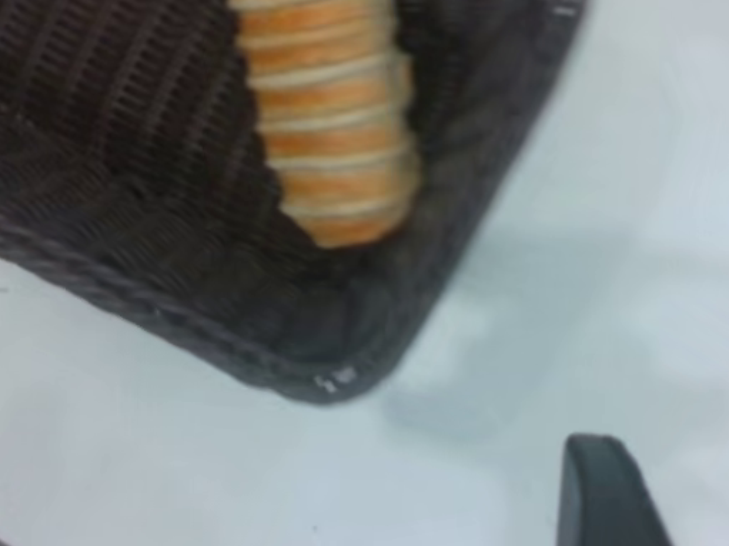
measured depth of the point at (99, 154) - 41 cm
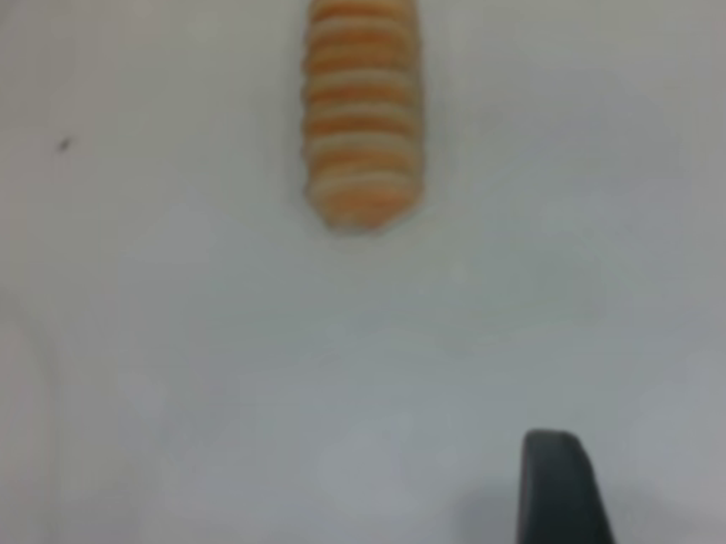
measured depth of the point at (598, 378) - 44 cm
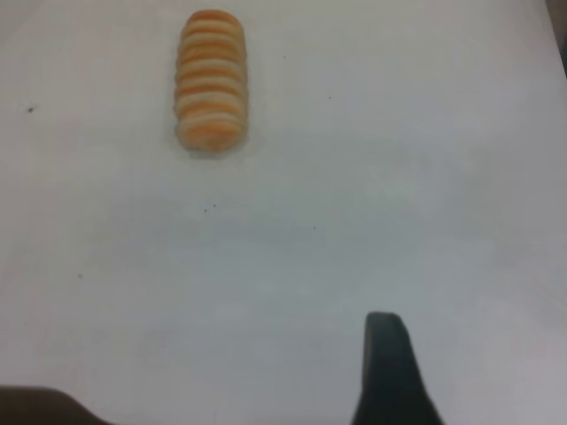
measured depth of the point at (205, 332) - 41 cm
